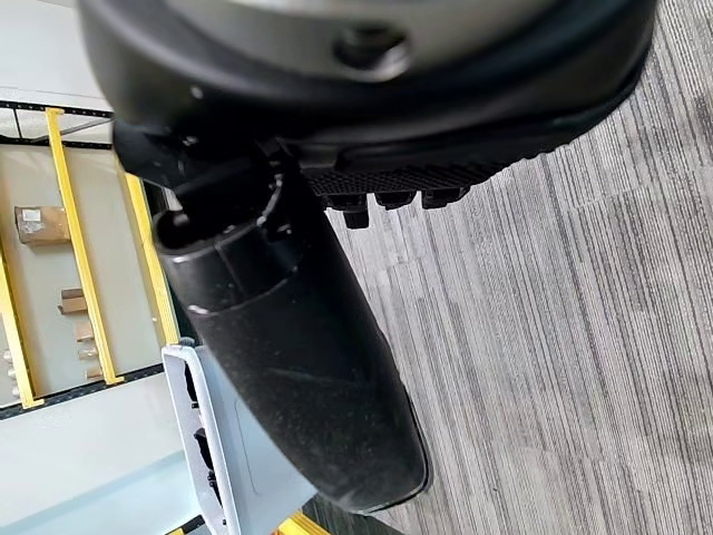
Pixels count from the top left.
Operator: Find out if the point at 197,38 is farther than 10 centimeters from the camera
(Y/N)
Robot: N.
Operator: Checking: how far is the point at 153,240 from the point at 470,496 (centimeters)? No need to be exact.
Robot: Close to 99 centimeters.
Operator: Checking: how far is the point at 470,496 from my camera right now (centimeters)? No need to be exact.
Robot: 83 centimeters from the camera.
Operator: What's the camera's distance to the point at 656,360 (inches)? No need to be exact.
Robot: Looks like 20 inches.
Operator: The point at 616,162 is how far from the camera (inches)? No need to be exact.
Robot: Looks like 20 inches.
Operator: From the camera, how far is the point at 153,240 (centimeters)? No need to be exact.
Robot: The camera is 6 centimeters from the point at 153,240.
